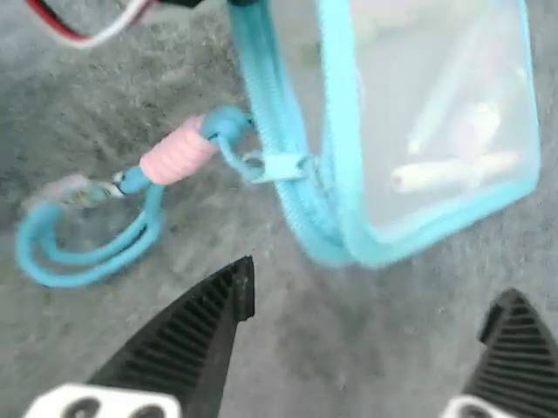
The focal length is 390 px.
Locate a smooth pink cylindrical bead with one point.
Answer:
[175,157]

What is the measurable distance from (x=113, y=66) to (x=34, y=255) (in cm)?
9.8

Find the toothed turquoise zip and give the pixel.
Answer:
(262,104)

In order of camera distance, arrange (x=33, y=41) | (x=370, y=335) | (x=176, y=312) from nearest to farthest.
(x=176, y=312) < (x=33, y=41) < (x=370, y=335)

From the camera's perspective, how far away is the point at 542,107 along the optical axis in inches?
10.87

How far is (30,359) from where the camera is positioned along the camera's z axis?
7.19 inches

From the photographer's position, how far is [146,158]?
0.19m

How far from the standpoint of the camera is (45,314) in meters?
0.18

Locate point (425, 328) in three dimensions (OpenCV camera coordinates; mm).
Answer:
(87, 75, 247)

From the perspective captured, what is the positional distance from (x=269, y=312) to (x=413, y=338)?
9.5 centimetres

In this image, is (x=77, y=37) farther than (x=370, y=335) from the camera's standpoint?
No

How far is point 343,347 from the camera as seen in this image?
0.752ft

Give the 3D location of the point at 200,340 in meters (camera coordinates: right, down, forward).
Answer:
(-0.021, 0.032, 0.095)

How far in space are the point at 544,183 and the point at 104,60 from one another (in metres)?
0.29

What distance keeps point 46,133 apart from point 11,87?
25mm

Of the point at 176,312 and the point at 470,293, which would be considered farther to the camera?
the point at 470,293

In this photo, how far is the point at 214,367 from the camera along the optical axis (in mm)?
95

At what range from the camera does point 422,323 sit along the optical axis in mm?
246

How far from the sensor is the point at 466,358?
0.26 metres
